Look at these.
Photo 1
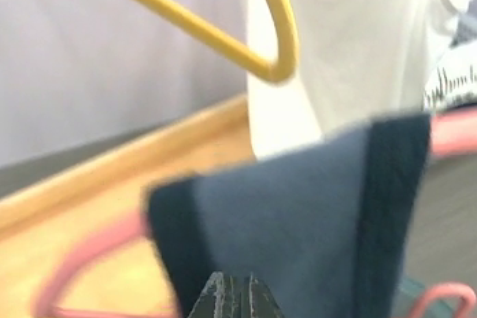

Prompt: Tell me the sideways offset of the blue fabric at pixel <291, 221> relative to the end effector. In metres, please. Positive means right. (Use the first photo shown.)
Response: +0.015

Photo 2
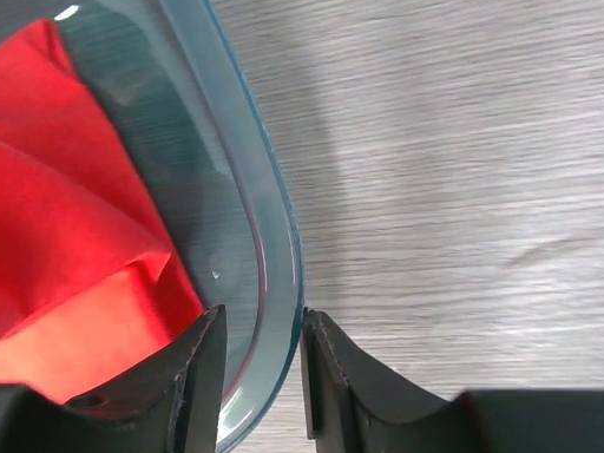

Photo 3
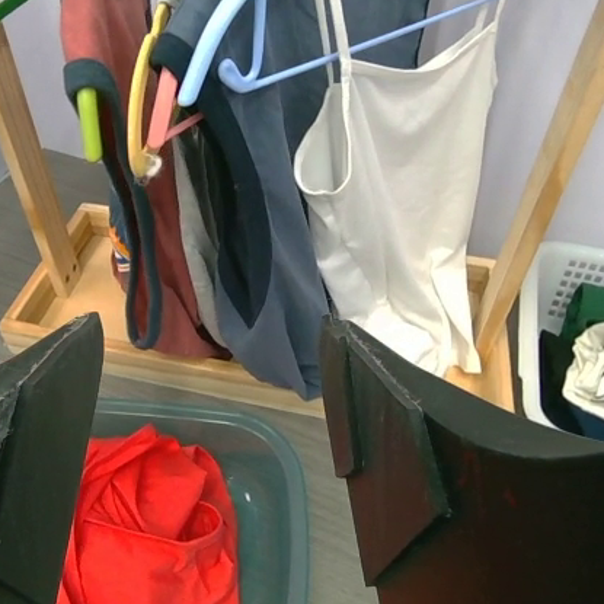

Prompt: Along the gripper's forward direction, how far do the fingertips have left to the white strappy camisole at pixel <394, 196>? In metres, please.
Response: 0.290

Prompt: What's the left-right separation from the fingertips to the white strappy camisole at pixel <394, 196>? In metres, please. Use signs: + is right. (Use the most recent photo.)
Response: +0.155

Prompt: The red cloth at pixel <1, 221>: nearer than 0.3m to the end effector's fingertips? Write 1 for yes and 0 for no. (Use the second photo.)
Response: 1

